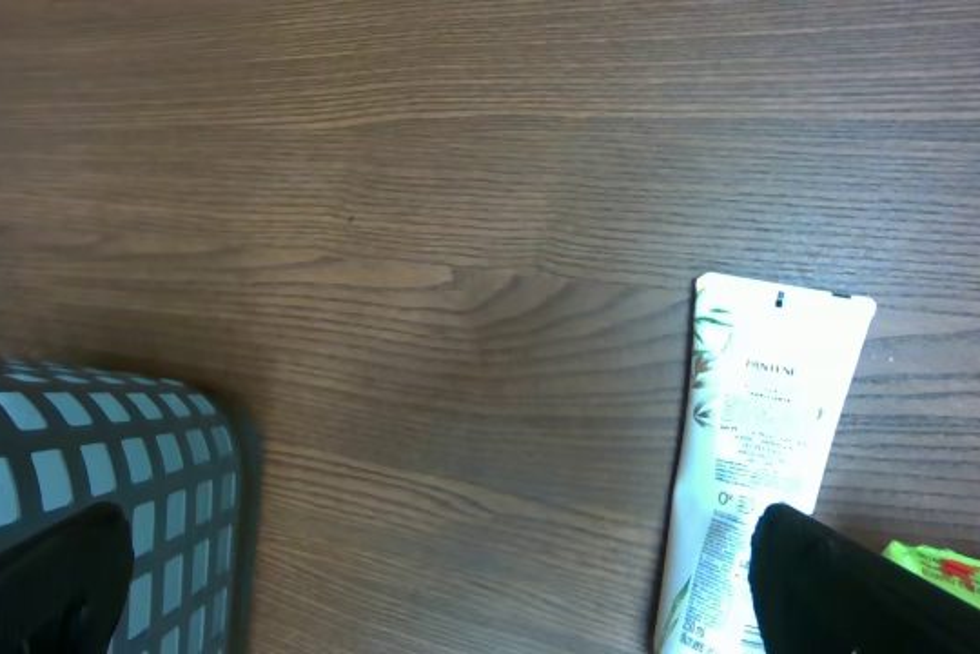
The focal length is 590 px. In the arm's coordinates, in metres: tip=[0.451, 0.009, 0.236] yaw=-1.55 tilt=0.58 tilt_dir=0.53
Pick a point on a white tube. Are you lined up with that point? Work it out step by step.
White tube: at (779, 335)
Going straight down, the gripper lands at: (562, 409)
Error right in the image ≈ 0.103 m
Error up in the image ≈ 0.040 m
Image right, in the arm's axes = (cos(yaw), sin(yaw)) = (cos(-1.55), sin(-1.55)) = (0.021, -1.000)
Image up, in the arm's axes = (-sin(yaw), cos(yaw)) = (1.000, 0.021)
Move = error right * image right + error up * image up = 0.103 * (0.021, -1.000) + 0.040 * (1.000, 0.021) = (0.042, -0.102) m
Target = tip + move = (0.451, 0.009) + (0.042, -0.102) = (0.493, -0.093) m
Distance to move = sqrt(0.042^2 + (-0.102)^2) = 0.110 m
Lined up (within 0.02 m)? 0.110 >= 0.02, so no
